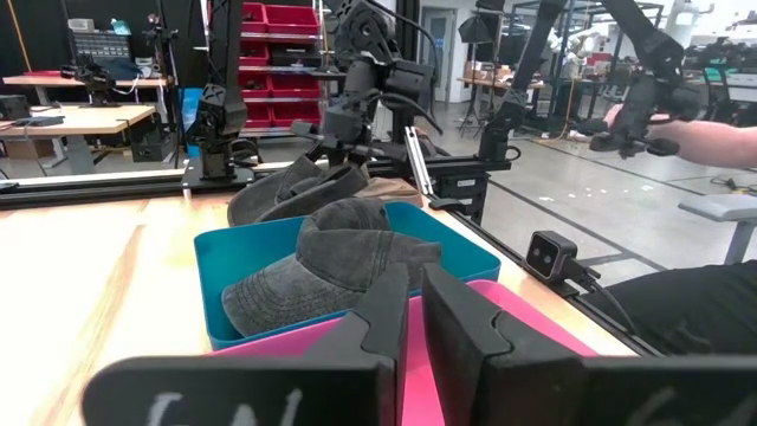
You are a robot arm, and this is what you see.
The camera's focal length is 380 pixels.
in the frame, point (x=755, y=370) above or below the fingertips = below
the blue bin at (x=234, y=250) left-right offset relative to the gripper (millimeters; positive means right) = -170
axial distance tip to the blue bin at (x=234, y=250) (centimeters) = 27.7
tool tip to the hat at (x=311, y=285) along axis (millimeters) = 188
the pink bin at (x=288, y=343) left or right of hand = left
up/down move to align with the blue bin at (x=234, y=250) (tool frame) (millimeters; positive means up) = -120
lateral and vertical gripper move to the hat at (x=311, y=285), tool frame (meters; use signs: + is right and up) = -0.070, -0.111
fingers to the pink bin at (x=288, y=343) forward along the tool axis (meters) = 0.107
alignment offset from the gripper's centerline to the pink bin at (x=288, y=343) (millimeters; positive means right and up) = -71, -106
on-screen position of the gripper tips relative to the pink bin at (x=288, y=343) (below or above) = above
